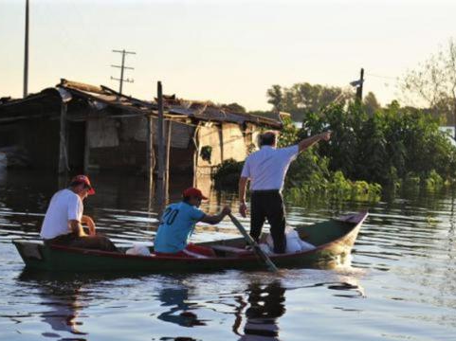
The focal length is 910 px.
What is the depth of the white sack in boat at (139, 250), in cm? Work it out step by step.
Edge pixels: (125, 252), (151, 253)
Real size ≈ 35.6 cm
Size in the image = √((151 − 125)² + (253 − 252)²) = 26 px
Distance = focal length × real size / size in the image = 910 × 35.6 / 26 = 1246.0 cm
